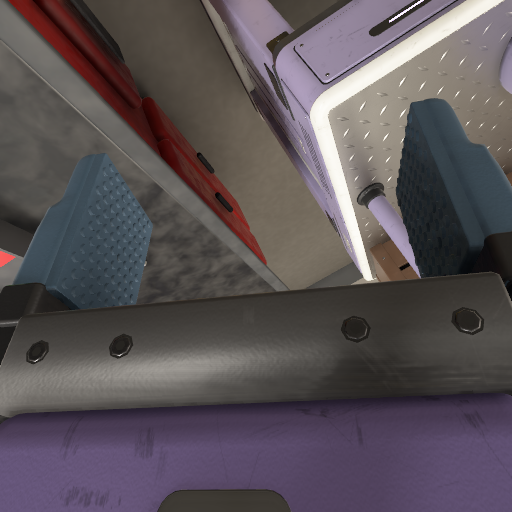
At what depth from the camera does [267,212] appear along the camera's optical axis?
7.320 ft

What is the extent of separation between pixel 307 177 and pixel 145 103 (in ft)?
1.901

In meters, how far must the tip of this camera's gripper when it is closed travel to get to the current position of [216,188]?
1.314

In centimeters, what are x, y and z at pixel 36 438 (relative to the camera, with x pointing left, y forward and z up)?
(3.7, 6.2, -3.1)

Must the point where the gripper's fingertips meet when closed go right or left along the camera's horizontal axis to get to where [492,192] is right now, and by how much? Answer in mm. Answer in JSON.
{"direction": "right", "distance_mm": 51}

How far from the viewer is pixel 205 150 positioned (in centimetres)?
166.1

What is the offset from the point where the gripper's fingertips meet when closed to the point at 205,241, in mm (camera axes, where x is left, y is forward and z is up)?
(96, 562, -1)

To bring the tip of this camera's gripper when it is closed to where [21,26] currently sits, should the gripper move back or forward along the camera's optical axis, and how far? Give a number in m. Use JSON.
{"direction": "forward", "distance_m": 0.191}

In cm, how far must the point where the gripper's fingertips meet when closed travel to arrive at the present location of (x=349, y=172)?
47.4

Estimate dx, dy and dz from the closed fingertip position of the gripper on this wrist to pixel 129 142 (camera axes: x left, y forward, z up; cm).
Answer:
(15.7, 32.4, 11.1)

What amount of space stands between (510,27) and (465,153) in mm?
520

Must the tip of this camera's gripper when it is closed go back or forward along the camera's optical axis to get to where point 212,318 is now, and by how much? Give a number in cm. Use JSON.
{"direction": "back", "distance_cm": 5.9}

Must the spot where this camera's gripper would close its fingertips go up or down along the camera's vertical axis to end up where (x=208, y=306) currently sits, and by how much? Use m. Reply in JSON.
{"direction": "down", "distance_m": 0.038}

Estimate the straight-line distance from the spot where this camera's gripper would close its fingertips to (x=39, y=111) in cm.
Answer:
36.7

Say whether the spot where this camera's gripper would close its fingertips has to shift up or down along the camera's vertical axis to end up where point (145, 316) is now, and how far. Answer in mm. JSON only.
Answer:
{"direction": "down", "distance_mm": 41}

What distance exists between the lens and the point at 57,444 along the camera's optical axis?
0.198ft

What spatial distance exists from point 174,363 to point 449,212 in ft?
0.226

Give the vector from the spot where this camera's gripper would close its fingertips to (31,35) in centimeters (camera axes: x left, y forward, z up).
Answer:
(20.1, 19.9, 16.8)

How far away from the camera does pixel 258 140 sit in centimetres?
173.6

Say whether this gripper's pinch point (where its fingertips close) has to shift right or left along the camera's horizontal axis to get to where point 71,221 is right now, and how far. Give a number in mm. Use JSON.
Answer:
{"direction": "left", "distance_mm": 53}
